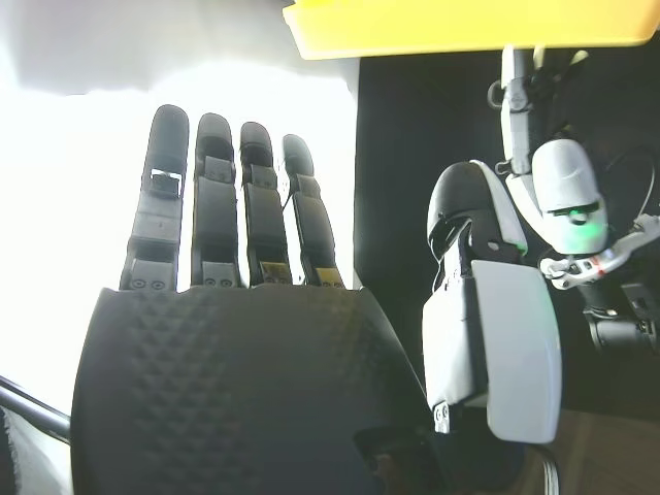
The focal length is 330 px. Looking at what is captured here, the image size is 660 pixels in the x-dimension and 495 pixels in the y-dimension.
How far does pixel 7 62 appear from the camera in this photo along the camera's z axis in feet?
0.86

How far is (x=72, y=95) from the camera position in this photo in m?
0.30

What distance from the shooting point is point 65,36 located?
0.938ft

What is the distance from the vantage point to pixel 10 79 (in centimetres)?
26.9

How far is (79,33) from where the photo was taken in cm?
29.3

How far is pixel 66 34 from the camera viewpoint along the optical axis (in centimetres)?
28.6

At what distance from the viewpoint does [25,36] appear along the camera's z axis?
26.6 centimetres

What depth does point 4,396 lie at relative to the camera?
0.35 m

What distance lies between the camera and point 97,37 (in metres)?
0.30
